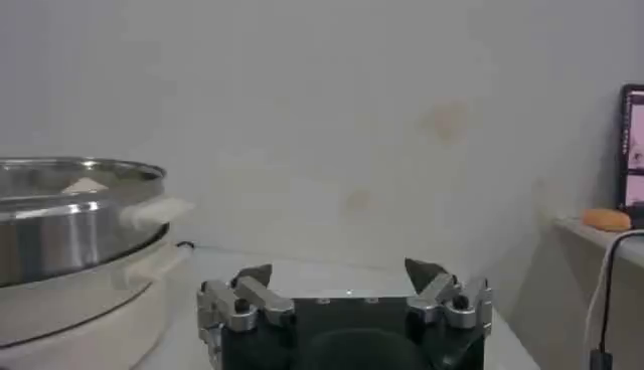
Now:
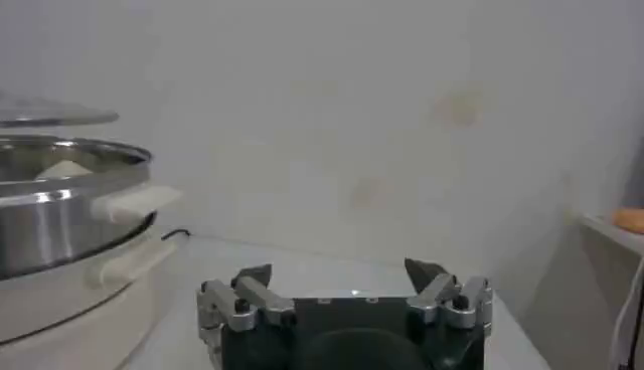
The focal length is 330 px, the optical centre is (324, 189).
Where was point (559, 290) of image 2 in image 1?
[541, 286]
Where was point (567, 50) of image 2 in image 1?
[533, 68]
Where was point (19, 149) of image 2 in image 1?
[44, 168]
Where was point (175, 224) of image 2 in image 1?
[182, 236]
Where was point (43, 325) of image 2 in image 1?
[77, 321]
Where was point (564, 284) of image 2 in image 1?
[544, 281]
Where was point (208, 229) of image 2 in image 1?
[211, 240]
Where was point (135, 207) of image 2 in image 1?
[156, 216]
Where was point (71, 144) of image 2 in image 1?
[92, 163]
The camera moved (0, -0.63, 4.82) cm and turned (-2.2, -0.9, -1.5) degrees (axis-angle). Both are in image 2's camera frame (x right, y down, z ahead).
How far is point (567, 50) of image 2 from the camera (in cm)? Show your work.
Match in image 1: (533, 68)
Lens distortion: small
Without the rotation = (533, 68) rotated by (2.2, 0.9, 1.5) degrees = (547, 58)
Parallax in x = 547 - 567 = -20 px
Pixels from centre = 547 - 324 = 223 px
Depth = (focal length * move right - pixels from centre * move ahead) / parallax = (330 * 0 - 223 * 4.82) / (-20) = (0 - 1074.86) / (-20) = -1074.86 / (-20) = 53.7 cm
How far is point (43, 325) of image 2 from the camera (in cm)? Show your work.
Match in image 1: (77, 321)
Lens distortion: small
Without the rotation = (77, 321) rotated by (2.2, 0.9, 1.5) degrees = (85, 299)
Parallax in x = 85 - 43 = 42 px
Pixels from centre = 85 - 324 = -239 px
Depth = (focal length * move right - pixels from centre * move ahead) / parallax = (330 * 0 - (-239) * 4.82) / 42 = (0 - (-1151.98)) / 42 = 1151.98 / 42 = 27.4 cm
